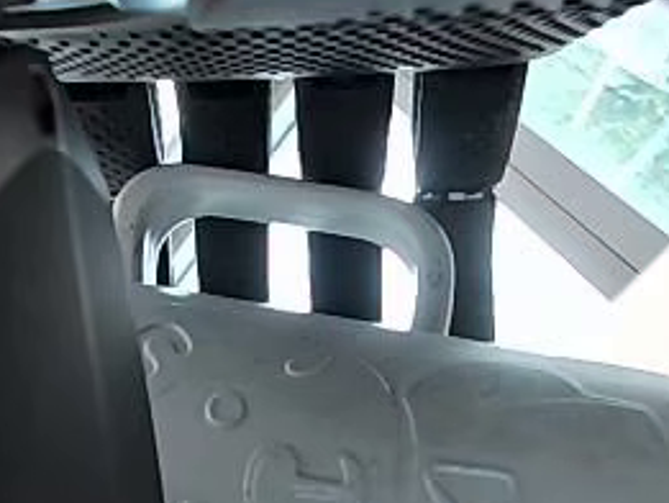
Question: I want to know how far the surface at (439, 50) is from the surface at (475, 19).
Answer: about 1.5 cm

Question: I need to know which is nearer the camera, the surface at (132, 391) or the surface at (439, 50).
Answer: the surface at (132, 391)

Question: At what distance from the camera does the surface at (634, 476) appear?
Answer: about 7.8 cm

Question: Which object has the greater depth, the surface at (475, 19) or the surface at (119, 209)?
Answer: the surface at (119, 209)

